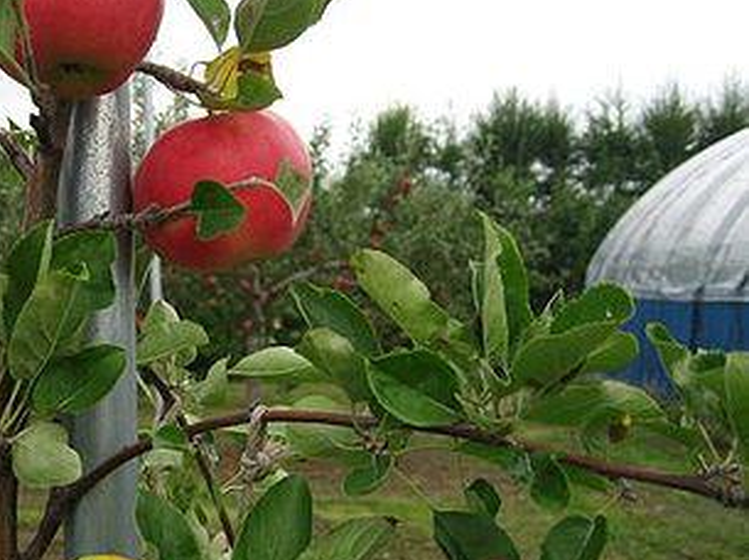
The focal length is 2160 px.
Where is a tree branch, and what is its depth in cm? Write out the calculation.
Location: (347, 418)
Endpoints: (52, 492), (735, 482)
Size in pixels = sqrt((735 - 52)^2 + (492 - 482)^2) = 683 px
Real size ≈ 31.7 cm
Depth = focal length * real size / size in pixels = 2160 * 31.7 / 683 = 100.3 cm
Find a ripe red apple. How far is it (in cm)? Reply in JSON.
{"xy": [87, 3], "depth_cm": 94.9}
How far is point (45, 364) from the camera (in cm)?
92.3
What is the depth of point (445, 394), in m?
0.891
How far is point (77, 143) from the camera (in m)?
1.030
